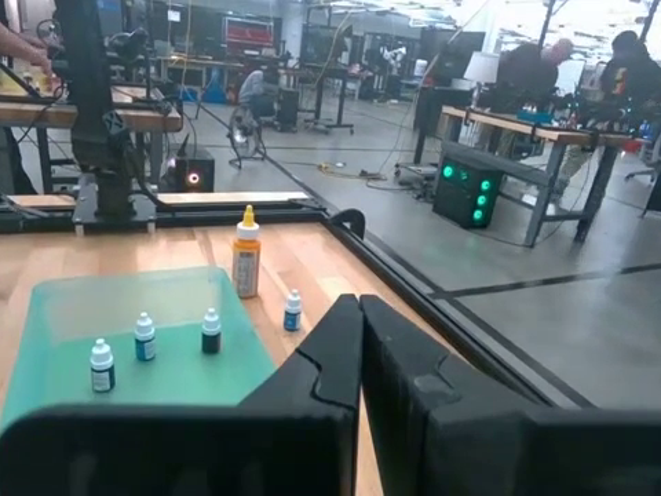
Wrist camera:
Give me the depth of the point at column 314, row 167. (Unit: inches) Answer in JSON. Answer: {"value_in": 183.4}
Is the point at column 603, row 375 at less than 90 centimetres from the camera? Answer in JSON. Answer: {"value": false}
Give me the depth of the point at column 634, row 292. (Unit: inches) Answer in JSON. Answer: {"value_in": 108.4}
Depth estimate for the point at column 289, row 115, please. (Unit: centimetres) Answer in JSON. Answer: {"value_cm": 510.4}
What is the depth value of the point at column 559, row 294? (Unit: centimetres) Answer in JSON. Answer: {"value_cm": 263.5}
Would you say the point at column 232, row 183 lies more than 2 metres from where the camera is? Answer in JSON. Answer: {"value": true}
